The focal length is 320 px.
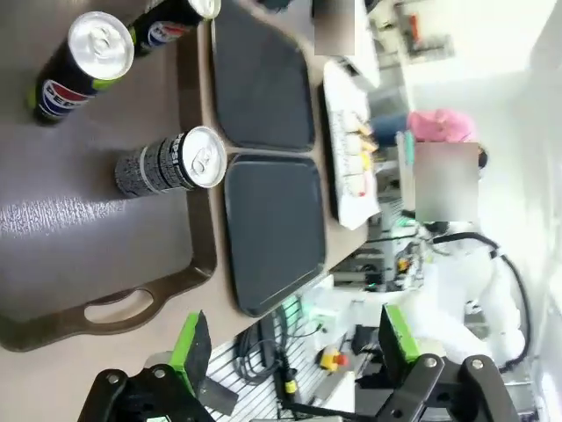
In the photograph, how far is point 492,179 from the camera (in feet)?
11.416

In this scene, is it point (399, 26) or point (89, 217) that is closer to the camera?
point (89, 217)

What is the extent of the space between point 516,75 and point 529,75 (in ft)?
0.613

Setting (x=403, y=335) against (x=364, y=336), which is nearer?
(x=403, y=335)

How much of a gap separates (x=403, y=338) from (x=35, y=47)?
36.4 cm

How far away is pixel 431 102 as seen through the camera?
360.4cm

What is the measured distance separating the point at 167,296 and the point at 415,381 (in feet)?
1.008

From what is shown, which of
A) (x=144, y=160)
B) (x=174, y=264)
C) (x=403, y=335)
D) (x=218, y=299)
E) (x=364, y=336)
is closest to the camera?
(x=403, y=335)

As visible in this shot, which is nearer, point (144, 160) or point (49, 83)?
point (49, 83)

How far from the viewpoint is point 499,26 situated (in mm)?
2729

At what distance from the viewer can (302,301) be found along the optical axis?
97.4 centimetres

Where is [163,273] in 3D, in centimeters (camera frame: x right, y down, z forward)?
(-13.7, 6.8, 35.2)

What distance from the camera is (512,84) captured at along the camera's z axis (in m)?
2.953

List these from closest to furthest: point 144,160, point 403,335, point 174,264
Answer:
point 403,335 < point 144,160 < point 174,264

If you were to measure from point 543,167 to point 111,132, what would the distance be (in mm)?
4234

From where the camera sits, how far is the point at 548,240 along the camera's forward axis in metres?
2.785

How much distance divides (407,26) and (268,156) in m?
3.870

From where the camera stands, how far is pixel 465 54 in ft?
10.326

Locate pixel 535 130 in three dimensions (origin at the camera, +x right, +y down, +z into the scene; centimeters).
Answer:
(313.3, -104.5, 292.6)

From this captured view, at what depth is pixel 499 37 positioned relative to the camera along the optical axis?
280.1 centimetres

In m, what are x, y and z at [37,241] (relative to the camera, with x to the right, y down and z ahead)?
(-0.217, 0.023, 0.224)

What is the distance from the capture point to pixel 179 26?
0.265 m

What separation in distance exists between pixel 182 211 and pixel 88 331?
188 millimetres
